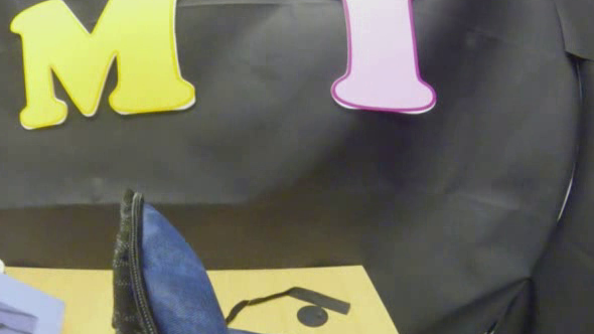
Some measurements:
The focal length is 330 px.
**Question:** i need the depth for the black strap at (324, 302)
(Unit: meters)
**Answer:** roughly 0.57 m

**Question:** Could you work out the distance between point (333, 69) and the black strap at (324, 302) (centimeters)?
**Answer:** roughly 47 cm

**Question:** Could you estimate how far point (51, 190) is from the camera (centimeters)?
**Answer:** roughly 52 cm

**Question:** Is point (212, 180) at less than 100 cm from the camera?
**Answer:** yes

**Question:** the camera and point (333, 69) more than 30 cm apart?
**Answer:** yes

